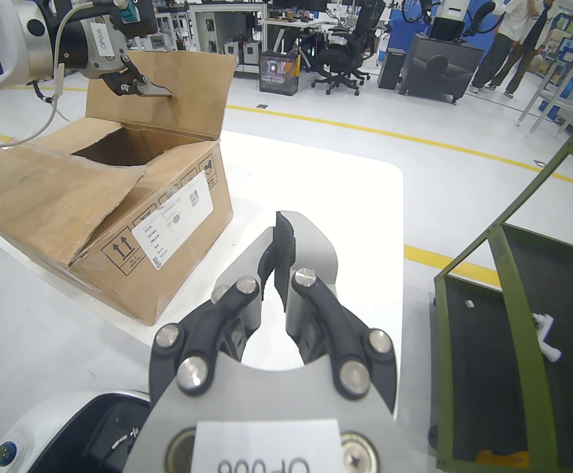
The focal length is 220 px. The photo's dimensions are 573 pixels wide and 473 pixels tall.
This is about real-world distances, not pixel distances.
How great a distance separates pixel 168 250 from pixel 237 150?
1.348 feet

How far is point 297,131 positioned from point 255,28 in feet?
8.613

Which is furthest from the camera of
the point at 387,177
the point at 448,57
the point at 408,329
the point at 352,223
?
the point at 448,57

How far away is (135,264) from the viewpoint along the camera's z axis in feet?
0.800

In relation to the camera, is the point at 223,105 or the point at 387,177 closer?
the point at 223,105

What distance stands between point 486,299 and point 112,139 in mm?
1349

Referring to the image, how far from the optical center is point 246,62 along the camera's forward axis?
312.3cm

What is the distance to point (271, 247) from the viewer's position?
4.48 inches

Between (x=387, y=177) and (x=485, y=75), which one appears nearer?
(x=387, y=177)

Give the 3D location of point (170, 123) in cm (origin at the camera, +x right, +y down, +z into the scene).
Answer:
(-16.5, -17.2, 33.6)

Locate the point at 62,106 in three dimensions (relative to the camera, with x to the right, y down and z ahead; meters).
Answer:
(-2.586, -1.542, 2.444)

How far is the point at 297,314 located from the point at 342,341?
2.5cm

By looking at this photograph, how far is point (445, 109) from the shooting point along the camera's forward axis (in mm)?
2728

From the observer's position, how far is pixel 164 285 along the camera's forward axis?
0.985ft

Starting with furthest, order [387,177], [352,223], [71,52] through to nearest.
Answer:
[387,177], [352,223], [71,52]

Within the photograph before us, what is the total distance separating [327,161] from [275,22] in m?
3.166

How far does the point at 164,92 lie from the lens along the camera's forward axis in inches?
12.02

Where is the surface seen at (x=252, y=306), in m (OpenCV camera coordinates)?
(-0.009, 0.029, 0.083)

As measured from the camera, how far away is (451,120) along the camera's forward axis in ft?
8.109

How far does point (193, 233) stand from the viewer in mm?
326

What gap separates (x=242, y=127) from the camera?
214.2 cm

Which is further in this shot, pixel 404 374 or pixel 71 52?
pixel 404 374

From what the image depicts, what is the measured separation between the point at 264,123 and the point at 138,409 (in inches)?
91.32
